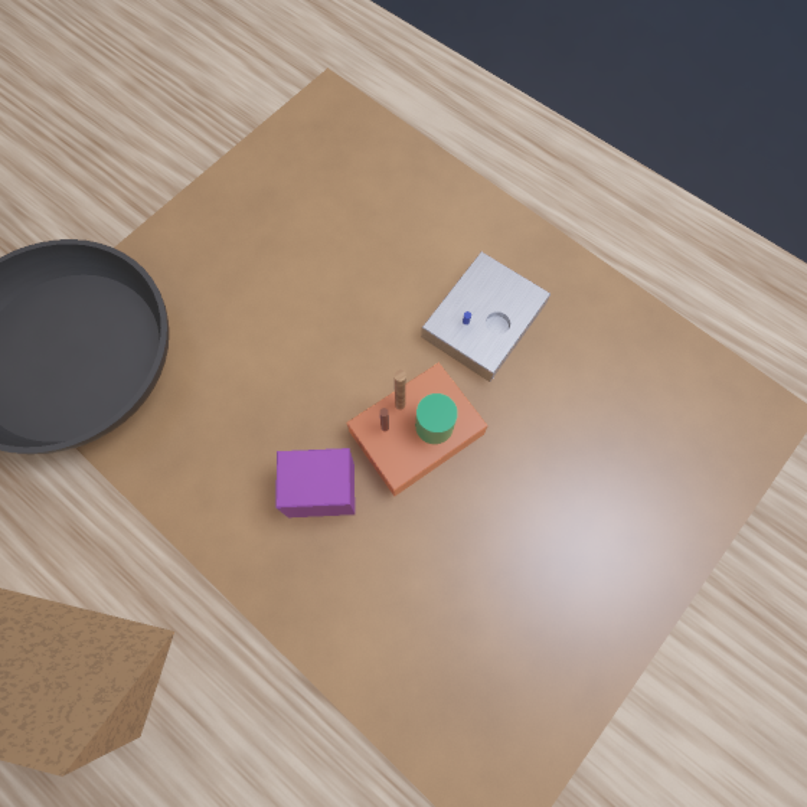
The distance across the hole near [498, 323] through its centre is 1.5 centimeters.
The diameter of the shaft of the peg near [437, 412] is 2.1 centimeters.
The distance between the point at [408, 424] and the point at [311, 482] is 6.3 centimeters.
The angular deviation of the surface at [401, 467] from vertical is 90°.
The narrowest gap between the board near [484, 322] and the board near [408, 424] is 1.4 centimeters.
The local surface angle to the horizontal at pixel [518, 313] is 1°.
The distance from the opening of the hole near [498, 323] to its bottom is 0.6 centimeters.
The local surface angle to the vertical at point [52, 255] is 18°.
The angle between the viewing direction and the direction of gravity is 19°.
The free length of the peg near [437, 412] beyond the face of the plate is 2.4 centimeters.
